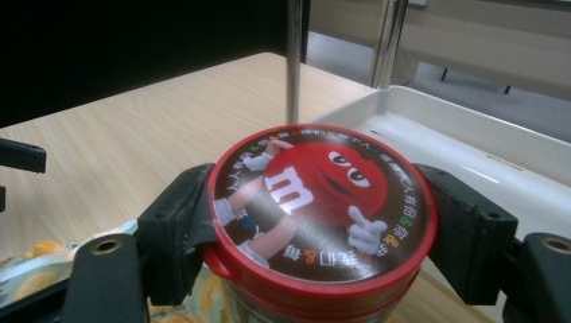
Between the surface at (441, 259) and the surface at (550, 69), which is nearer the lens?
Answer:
The surface at (441, 259).
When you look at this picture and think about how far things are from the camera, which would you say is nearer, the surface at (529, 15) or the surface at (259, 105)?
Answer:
The surface at (259, 105).
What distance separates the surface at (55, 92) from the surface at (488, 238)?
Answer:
Approx. 30.6 in.
